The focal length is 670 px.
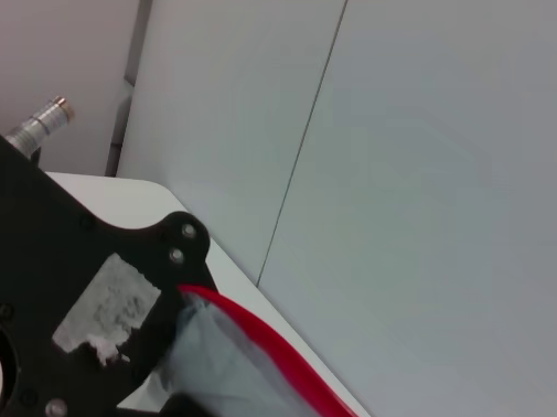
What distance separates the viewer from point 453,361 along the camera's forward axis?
17.08 inches

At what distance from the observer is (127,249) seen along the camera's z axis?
121 millimetres

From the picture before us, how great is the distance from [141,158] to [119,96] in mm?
109

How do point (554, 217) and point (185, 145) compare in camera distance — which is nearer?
point (554, 217)

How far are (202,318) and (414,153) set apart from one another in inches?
14.51

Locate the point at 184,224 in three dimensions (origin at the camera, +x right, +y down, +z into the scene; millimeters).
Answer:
(-18, 3, 126)

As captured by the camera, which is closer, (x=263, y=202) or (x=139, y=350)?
(x=139, y=350)

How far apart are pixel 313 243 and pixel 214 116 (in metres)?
0.229

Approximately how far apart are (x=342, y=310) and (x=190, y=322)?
16.78 inches

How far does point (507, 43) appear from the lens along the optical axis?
1.315 ft

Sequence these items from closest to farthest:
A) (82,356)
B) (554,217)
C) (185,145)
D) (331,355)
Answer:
(82,356) < (554,217) < (331,355) < (185,145)

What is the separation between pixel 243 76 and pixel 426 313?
0.329 m

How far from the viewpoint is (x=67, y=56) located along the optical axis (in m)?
0.889

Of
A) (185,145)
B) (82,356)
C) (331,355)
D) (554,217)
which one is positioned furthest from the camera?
(185,145)

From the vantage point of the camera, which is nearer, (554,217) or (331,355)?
(554,217)

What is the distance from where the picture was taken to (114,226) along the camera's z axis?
0.121 m

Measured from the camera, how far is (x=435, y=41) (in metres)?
0.450

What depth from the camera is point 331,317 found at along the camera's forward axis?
547 millimetres

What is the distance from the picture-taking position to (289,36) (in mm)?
598

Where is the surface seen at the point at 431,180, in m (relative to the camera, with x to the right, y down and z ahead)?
(0.104, -0.019, 0.452)

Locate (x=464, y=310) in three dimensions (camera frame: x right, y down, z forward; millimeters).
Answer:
(119, 65, 426)

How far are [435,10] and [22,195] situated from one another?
0.389m

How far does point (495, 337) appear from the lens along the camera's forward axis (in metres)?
0.404
